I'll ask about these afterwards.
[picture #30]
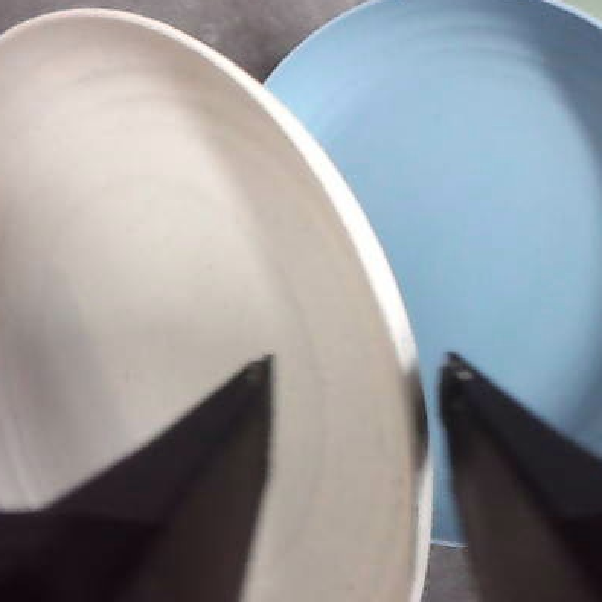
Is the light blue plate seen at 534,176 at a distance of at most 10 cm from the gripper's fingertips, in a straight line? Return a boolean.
False
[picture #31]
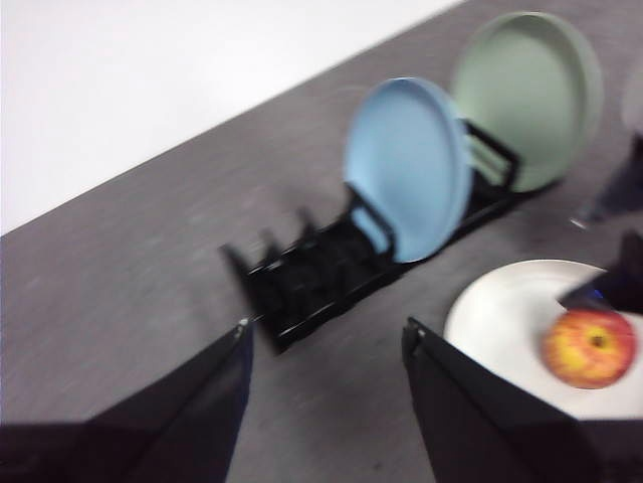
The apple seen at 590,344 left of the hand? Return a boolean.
False
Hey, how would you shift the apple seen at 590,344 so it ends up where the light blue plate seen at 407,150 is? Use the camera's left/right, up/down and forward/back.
13.1 cm to the left; 19.1 cm up; 13.5 cm forward.
